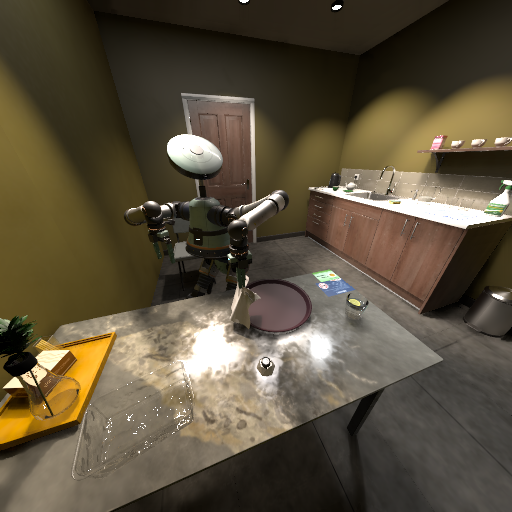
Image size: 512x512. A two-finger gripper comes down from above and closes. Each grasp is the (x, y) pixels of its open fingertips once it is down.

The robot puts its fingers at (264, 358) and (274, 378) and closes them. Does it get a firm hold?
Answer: Yes

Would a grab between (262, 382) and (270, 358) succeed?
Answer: Yes

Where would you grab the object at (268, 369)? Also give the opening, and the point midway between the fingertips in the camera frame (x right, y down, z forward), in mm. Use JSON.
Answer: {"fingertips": [[254, 368], [277, 370]], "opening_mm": 74, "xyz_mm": [32, 363, 577]}

